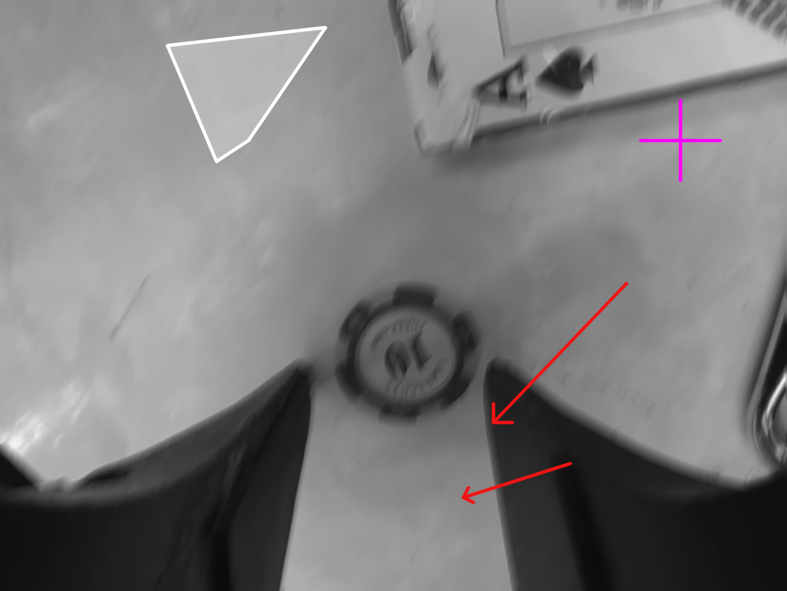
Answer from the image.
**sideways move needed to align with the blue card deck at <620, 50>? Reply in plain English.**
Relative to the jaws, the side-to-side position of the blue card deck at <620, 50> is 1.9 inches right.

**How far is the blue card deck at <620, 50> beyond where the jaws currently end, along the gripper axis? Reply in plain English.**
For the fingertips to be even with the blue card deck at <620, 50>, the arm must advance 1.2 inches.

